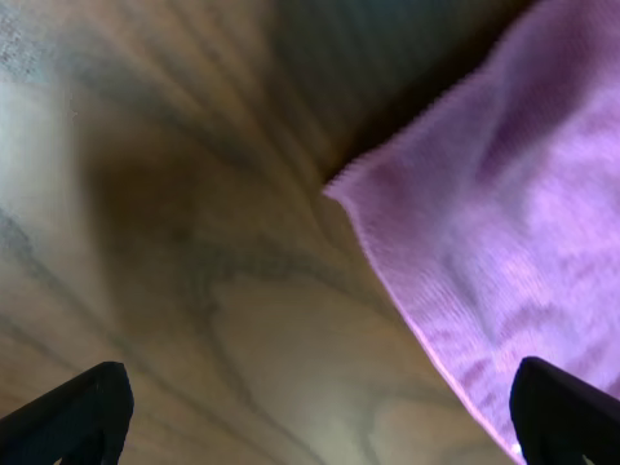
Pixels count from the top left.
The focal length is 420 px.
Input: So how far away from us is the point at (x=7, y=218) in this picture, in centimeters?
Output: About 10.8 centimeters.
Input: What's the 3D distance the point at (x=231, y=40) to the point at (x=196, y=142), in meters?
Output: Roughly 0.028 meters.
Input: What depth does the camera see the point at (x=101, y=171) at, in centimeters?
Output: Approximately 11.1 centimeters.
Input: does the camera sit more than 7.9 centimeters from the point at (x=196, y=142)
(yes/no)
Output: Yes.
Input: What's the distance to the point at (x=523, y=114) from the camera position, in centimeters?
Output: Looks like 15.1 centimeters.
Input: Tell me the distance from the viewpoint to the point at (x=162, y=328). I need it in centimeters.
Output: The point at (x=162, y=328) sits about 13.9 centimeters away.
